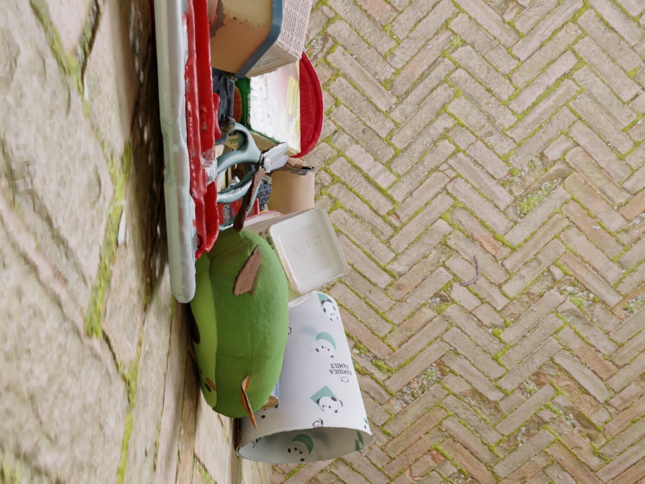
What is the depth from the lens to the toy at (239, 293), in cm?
55.6
